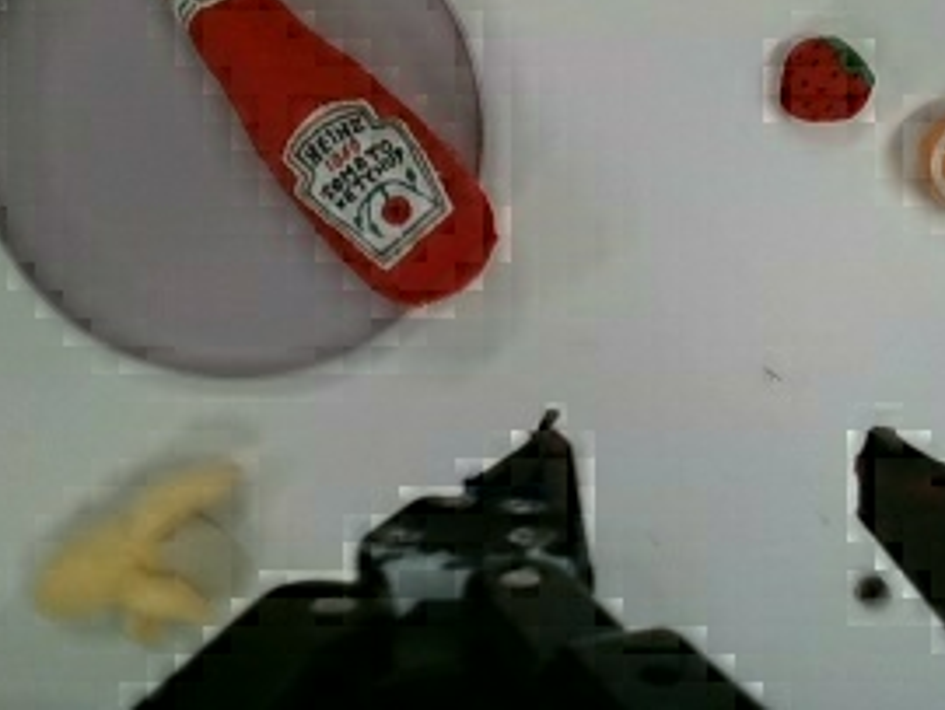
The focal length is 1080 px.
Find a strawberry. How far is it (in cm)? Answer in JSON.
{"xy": [824, 78], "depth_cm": 53.9}
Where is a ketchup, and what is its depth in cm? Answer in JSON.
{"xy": [313, 138], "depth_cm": 47.3}
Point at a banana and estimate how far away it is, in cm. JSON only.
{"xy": [131, 554], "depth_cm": 51.8}
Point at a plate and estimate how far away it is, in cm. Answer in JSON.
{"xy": [85, 253], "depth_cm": 51.0}
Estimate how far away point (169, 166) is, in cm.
51.2
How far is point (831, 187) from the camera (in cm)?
54.4
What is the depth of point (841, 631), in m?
0.533
